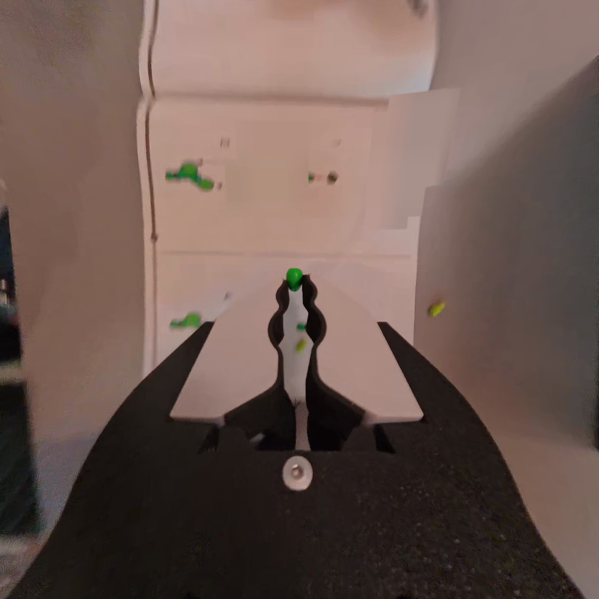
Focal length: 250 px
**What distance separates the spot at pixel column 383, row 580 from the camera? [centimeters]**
The camera sees the spot at pixel column 383, row 580 at a depth of 3.8 centimetres.

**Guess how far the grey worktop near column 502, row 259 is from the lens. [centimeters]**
The grey worktop near column 502, row 259 has a depth from the camera of 16.3 centimetres.

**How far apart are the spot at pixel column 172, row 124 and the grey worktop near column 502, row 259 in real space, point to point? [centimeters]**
The actual distance between the spot at pixel column 172, row 124 and the grey worktop near column 502, row 259 is close to 22.8 centimetres.

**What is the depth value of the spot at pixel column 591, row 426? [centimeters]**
Seen from the camera, the spot at pixel column 591, row 426 lies at a depth of 16.8 centimetres.

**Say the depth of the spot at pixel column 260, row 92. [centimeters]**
The depth of the spot at pixel column 260, row 92 is 15.7 centimetres.

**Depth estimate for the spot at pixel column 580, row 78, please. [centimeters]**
Measured from the camera, the spot at pixel column 580, row 78 is 15.9 centimetres away.

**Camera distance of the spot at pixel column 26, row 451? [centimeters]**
Seen from the camera, the spot at pixel column 26, row 451 lies at a depth of 20.6 centimetres.

